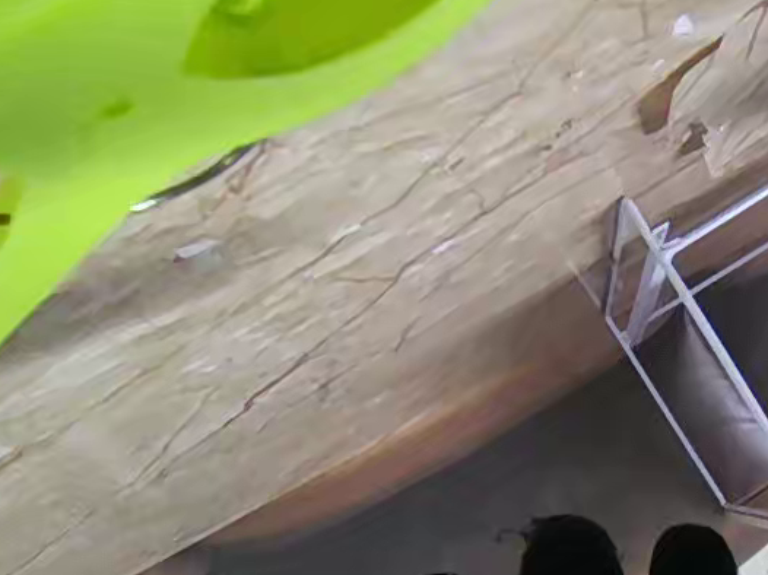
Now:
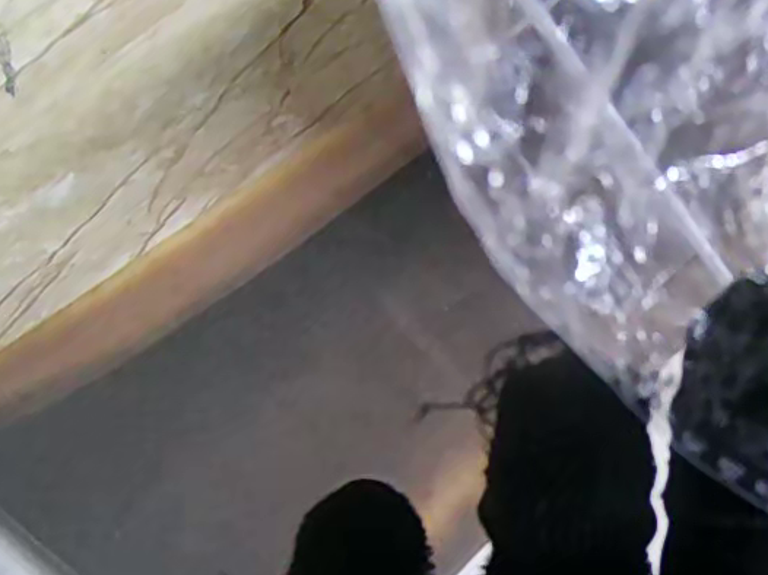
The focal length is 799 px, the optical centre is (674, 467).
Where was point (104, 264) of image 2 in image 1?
[361, 445]
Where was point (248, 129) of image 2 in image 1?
[482, 366]
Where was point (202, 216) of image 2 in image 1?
[428, 417]
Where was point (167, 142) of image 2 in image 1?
[440, 373]
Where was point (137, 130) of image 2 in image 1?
[431, 367]
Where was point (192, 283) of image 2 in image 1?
[411, 463]
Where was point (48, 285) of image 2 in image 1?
[327, 455]
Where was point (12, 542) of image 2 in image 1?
out of view
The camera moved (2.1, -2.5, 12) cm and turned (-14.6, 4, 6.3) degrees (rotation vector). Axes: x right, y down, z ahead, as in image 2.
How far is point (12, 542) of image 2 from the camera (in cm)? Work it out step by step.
Match in image 1: out of view, so can't triangulate
Depth ≈ 36.6 cm
